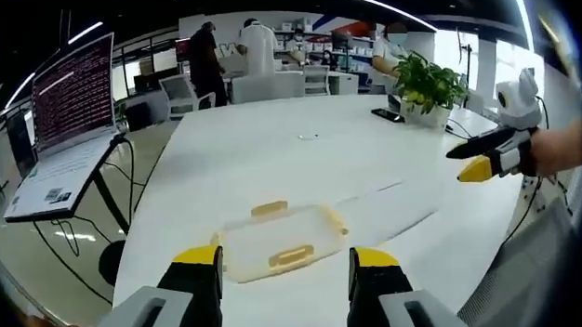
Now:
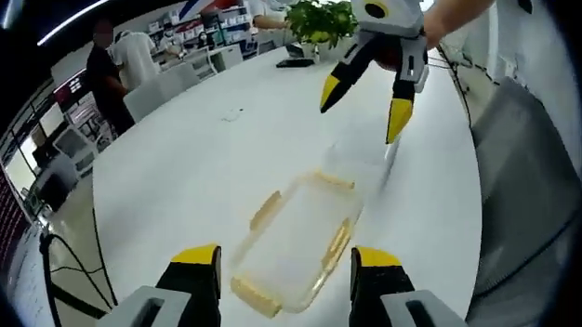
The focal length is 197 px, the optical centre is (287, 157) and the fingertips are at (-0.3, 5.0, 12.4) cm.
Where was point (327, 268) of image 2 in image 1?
[275, 270]
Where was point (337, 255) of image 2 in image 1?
[288, 266]
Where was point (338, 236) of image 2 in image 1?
[295, 252]
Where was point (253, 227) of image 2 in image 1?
[254, 214]
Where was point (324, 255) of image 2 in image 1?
[273, 257]
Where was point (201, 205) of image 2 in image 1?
[237, 185]
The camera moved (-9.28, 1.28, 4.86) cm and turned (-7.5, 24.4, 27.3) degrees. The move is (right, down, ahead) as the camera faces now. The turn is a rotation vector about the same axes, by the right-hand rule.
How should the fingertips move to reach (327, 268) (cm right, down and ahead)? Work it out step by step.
In image 1: (275, 270)
Lens distortion: noticeable, but triangulation still works here
Without the rotation = (275, 270) rotated by (7.5, -24.4, -27.3) degrees = (241, 257)
Disparity in x = 241 − 327 = -86 px
Pixels from centre = 241 − 287 = -46 px
Depth = (focal length × move right − pixels from centre × move ahead) / disparity = (197 × (-9.28) − (-46) × 4.86) / (-86) = (-1828.16 − (-223.56)) / (-86) = -1604.6 / (-86) = 18.7 cm
Right of the camera ≈ 4.4 cm
Down from the camera ≈ 12.1 cm
From the fingertips = (right, down, depth) − fingertips = (4.4, 12.1, 18.7) − (-0.3, 5.0, 12.4) = (4.7, 7.1, 6.3) cm
Between the fingers? no
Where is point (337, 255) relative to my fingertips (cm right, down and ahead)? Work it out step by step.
In image 1: (288, 266)
Lens distortion: noticeable, but triangulation still works here
Without the rotation = (288, 266) rotated by (7.5, -24.4, -27.3) degrees = (250, 246)
Disparity in x = 250 − 337 = -87 px
Pixels from centre = 250 − 287 = -37 px
Depth = (focal length × move right − pixels from centre × move ahead) / disparity = (197 × (-9.28) − (-37) × 4.86) / (-87) = (-1828.16 − (-179.82)) / (-87) = -1648.34 / (-87) = 18.9 cm
Right of the camera ≈ 5.4 cm
Down from the camera ≈ 10.5 cm
From the fingertips = (right, down, depth) − fingertips = (5.4, 10.5, 18.9) − (-0.3, 5.0, 12.4) = (5.7, 5.5, 6.5) cm
Between the fingers? no
